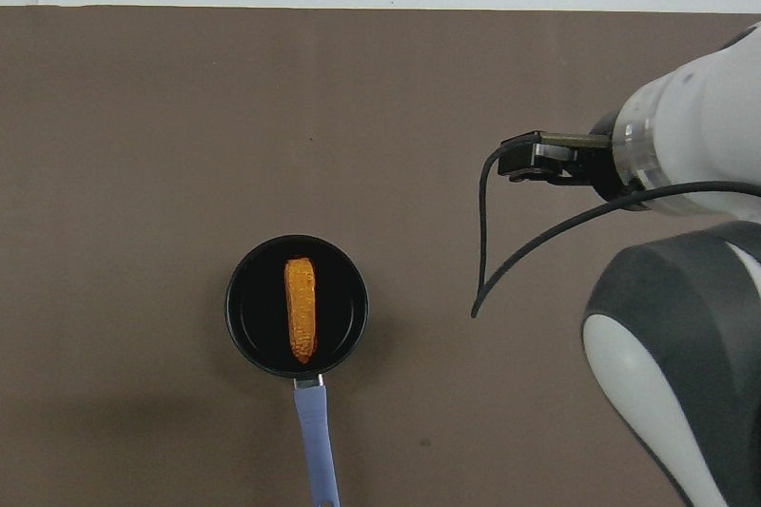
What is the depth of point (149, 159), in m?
0.90
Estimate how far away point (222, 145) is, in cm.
89.9
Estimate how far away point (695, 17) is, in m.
0.93
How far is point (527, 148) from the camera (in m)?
0.49
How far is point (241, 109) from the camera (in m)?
0.91
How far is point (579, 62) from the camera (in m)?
0.93
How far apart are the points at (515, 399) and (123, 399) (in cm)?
51.5
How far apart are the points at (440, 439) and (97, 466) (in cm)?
44.8
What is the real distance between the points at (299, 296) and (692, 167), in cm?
53.9
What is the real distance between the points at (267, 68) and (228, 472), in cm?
55.4
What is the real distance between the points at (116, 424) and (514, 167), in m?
0.61
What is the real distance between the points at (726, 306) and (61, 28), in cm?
90.9
